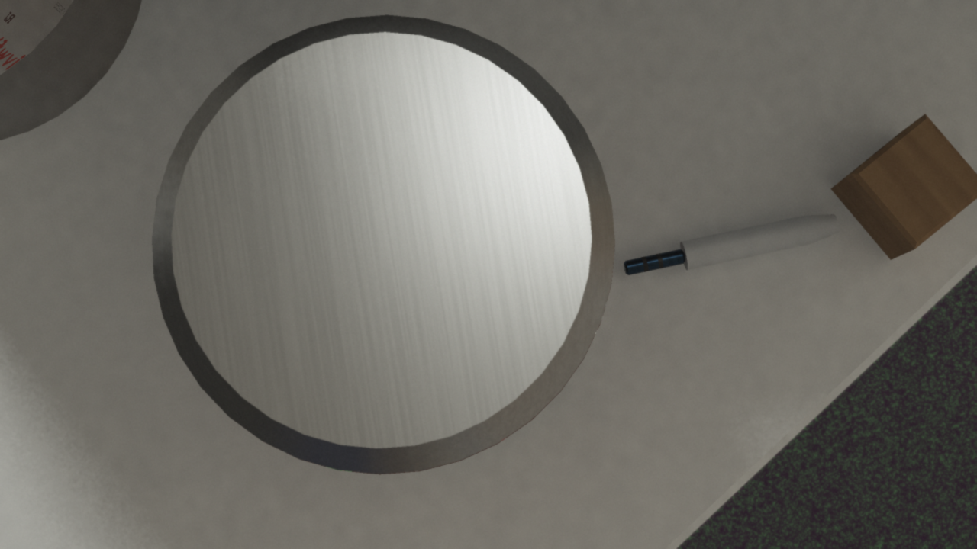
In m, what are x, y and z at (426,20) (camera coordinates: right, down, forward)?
(-0.010, -0.041, 0.235)

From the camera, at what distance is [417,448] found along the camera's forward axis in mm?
225

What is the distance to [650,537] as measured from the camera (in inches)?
13.03

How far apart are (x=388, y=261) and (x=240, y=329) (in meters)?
0.03

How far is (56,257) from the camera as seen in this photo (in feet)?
1.11

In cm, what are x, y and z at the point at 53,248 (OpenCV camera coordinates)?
(-10.1, -0.6, 33.9)

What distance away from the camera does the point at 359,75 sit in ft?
0.76

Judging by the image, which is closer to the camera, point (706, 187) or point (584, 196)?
point (584, 196)

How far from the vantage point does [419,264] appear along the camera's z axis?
8.95 inches

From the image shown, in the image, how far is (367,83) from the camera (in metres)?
0.23

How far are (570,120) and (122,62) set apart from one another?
0.15 meters

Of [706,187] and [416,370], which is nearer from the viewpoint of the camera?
[416,370]

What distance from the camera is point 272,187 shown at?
0.750 ft

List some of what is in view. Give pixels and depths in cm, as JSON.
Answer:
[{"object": "block", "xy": [908, 188], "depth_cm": 31.8}]

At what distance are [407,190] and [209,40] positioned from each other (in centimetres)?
13.4

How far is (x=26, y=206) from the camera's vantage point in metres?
0.34
